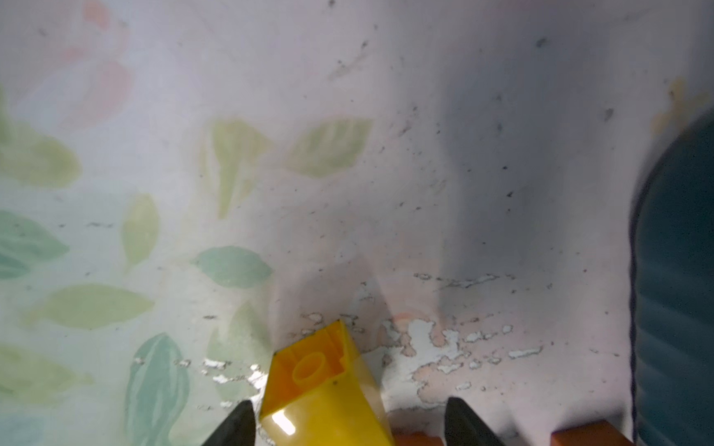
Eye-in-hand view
Query: Taking depth into account, what's the distance between the yellow brick at [327, 431] and the point at [678, 279]? Answer in inches.
Result: 5.0 inches
Query: Taking depth into account, what's the distance between the point at [590, 342] and the point at [238, 120]? Answer in inches.
Result: 6.8 inches
Query: Taking depth into account, what's the distance between the point at [675, 177] and the point at [659, 372]? Answer in inches.
Result: 2.9 inches
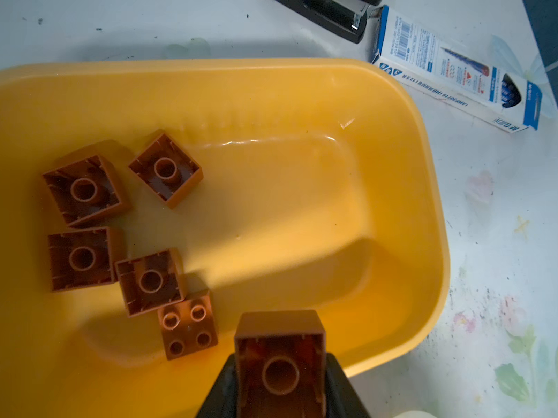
Query: Taking depth into account, what's the distance between the reddish-brown lego at [280, 347] and the yellow container at [316, 91]? Answer in inches.
Result: 5.4 inches
Query: Taking depth into account, what's the distance between the point at [329, 199] and the point at [118, 264]? Answer in inches.
Result: 6.0 inches
Query: Taking depth into account, what's the distance between the point at [412, 400] and the blue-and-white pen box at [457, 70]? Answer in inches.
Result: 11.3 inches
